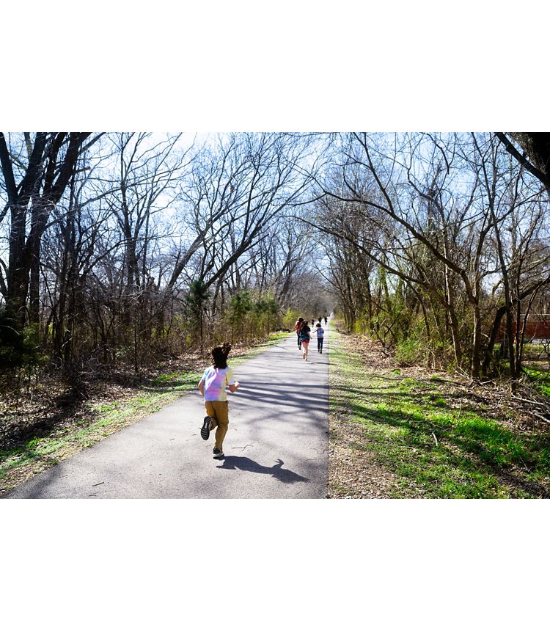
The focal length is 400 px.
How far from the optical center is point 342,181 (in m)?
9.70

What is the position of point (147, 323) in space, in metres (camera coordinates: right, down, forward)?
(-3.66, 0.22, 11.44)

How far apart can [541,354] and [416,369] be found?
4.68 m

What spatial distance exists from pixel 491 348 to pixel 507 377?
0.71m

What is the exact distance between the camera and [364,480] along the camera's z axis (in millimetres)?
3838

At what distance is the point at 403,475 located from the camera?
4.02 m

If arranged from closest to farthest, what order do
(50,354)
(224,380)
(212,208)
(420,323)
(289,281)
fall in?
(224,380) → (50,354) → (420,323) → (212,208) → (289,281)

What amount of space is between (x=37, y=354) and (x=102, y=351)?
378cm

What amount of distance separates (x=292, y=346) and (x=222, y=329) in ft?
12.6

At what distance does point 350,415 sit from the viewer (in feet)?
20.4

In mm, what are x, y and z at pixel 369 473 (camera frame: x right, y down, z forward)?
(951, 1582, 4008)

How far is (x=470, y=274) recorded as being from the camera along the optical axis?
855 cm

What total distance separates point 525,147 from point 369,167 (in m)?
3.18

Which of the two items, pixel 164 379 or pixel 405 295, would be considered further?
pixel 405 295

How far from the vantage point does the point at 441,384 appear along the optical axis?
835 centimetres

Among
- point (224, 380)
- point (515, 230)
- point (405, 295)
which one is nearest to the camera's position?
point (224, 380)

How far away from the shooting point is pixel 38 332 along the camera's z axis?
308 inches

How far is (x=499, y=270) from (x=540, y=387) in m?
2.26

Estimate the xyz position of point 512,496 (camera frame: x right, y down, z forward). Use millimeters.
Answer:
(2228, 1693, 3748)

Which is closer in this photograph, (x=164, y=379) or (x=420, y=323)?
(x=164, y=379)

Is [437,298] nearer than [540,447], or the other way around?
[540,447]

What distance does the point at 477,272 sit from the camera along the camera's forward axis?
812 centimetres

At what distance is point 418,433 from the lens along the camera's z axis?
534cm
